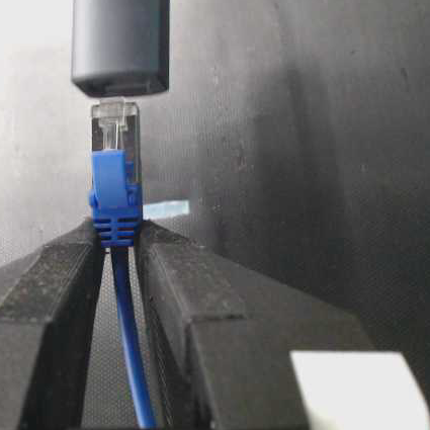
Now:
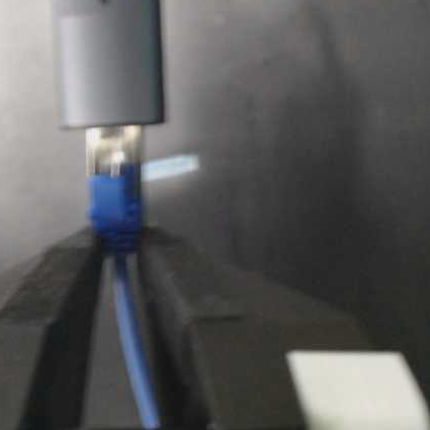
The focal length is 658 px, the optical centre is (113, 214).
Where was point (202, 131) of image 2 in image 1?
[195, 178]
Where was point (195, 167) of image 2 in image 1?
[186, 211]
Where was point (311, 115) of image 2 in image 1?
[296, 168]
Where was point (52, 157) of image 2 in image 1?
[53, 196]
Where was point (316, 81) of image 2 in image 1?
[301, 138]
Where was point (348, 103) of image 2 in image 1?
[330, 159]
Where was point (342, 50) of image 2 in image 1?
[325, 111]
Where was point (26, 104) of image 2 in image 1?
[32, 148]
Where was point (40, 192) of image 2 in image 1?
[41, 228]
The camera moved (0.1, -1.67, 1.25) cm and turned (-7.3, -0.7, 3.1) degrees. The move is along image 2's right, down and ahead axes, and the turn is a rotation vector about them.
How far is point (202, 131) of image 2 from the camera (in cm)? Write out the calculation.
Match in image 1: (195, 178)
Lens distortion: small
Without the rotation = (195, 178) rotated by (7.3, 0.7, -3.1) degrees = (200, 88)
Shift in y = 88 - 131 = -43 px
Pixels from centre = 88 - 214 = -126 px
Depth = (focal length * move down - pixels from centre * move ahead) / shift = (658 * (-1.67) - (-126) * 1.25) / (-43) = (-1098.86 - (-157.5)) / (-43) = -941.36 / (-43) = 21.9 cm
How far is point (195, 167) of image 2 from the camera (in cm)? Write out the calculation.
Match in image 1: (186, 211)
Lens distortion: small
Without the rotation = (186, 211) rotated by (7.3, 0.7, -3.1) degrees = (192, 122)
Shift in y = 122 - 167 = -45 px
Pixels from centre = 122 - 214 = -92 px
Depth = (focal length * move down - pixels from centre * move ahead) / shift = (658 * (-1.67) - (-92) * 1.25) / (-45) = (-1098.86 - (-115)) / (-45) = -983.86 / (-45) = 21.9 cm
